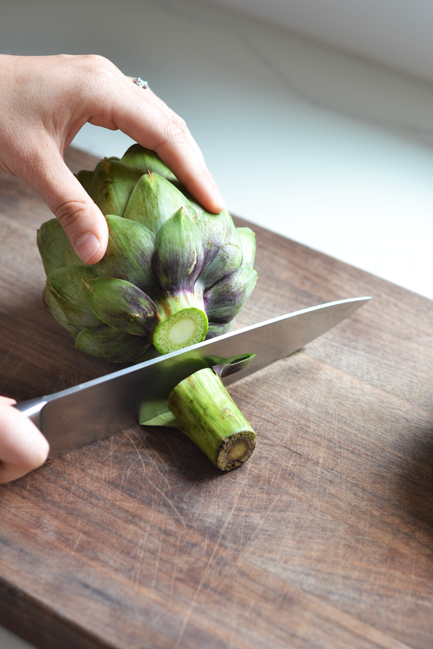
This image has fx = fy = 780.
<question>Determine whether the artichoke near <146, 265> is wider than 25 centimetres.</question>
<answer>no</answer>
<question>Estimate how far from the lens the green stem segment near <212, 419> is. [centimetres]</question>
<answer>38.5 centimetres</answer>
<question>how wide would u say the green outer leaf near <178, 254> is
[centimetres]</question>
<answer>2.5 centimetres</answer>
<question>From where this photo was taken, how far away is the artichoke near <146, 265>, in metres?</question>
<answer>0.381 metres</answer>
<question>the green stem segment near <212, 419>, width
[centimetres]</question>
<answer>2.8 centimetres</answer>
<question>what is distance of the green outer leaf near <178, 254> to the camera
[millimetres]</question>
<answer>380 millimetres</answer>
